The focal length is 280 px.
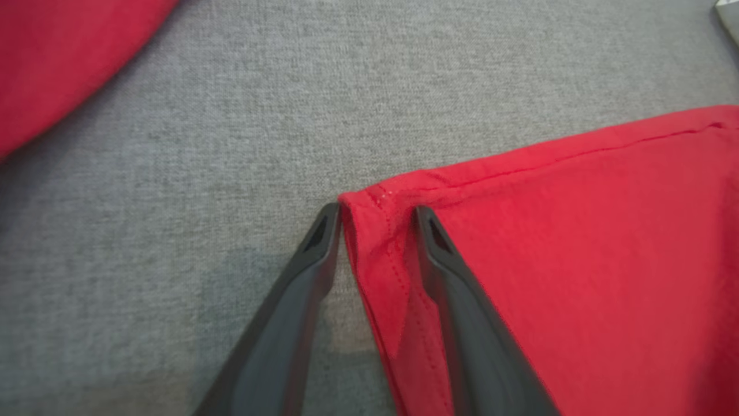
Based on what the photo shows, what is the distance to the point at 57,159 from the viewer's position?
0.077 m

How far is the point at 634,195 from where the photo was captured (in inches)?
4.85

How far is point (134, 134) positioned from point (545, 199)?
14.6 centimetres

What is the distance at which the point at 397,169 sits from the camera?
0.099 meters

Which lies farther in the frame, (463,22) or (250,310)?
(463,22)

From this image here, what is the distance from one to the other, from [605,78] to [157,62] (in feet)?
0.616

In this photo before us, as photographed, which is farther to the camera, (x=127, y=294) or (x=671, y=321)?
(x=671, y=321)

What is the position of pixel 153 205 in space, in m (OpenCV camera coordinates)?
(-0.061, 0.002, 0.080)

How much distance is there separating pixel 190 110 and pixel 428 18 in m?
0.100

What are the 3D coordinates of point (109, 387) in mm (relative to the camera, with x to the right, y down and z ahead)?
(-66, 49, 69)

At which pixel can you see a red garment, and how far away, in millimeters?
(58, 58), 73 millimeters

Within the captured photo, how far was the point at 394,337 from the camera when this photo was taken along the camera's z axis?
0.291 feet

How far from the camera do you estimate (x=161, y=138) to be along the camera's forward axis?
85mm

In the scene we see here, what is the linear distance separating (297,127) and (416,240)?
0.054 meters

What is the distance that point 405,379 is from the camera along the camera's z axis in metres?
0.086

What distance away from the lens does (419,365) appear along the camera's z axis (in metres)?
0.088

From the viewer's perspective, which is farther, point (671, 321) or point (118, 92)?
point (671, 321)

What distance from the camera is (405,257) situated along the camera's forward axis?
9.5 centimetres
